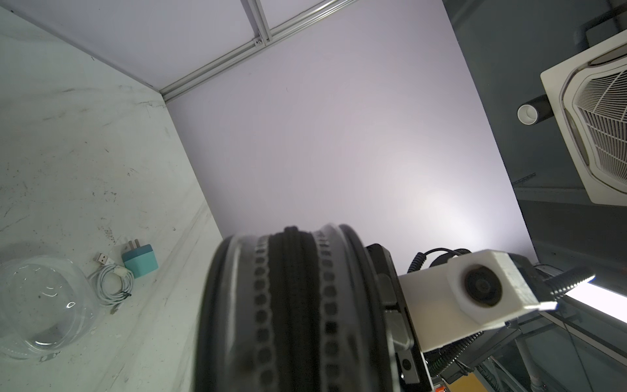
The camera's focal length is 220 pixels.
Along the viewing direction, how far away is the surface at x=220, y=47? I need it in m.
It's about 0.693 m away.
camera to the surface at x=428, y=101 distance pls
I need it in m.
It's roughly 0.723 m from the lens.
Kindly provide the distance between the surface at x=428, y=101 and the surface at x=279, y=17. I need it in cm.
Around 52.9 cm.
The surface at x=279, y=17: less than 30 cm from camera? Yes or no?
no
